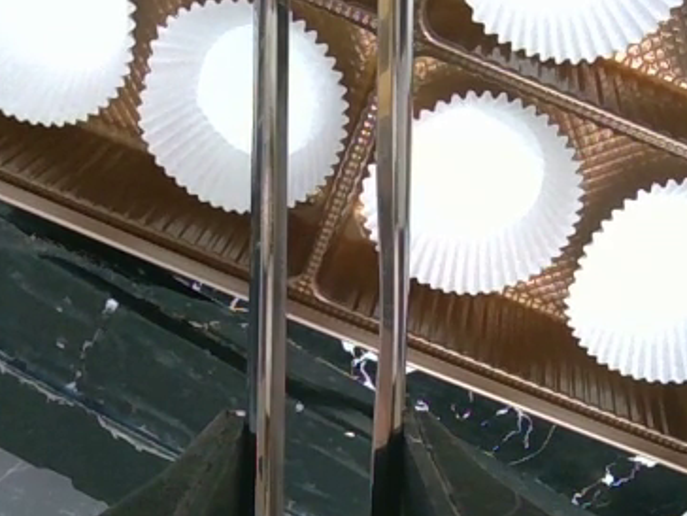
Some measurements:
farther of the spot at pixel x=155, y=367 and the spot at pixel x=238, y=269 ... the spot at pixel x=155, y=367
farther target (the spot at pixel x=57, y=426, the spot at pixel x=112, y=68) ... the spot at pixel x=57, y=426
3D distance between the spot at pixel x=112, y=68 and the spot at pixel x=635, y=335 ... 20.4 cm
distance camera to the spot at pixel x=425, y=108 ... 26.6 cm
the spot at pixel x=635, y=335 camera distance ... 29.2 cm
the spot at pixel x=57, y=426 to the spot at pixel x=238, y=269 dist ... 17.6 cm
the spot at pixel x=521, y=375 distance from the spot at pixel x=425, y=108 ... 10.0 cm
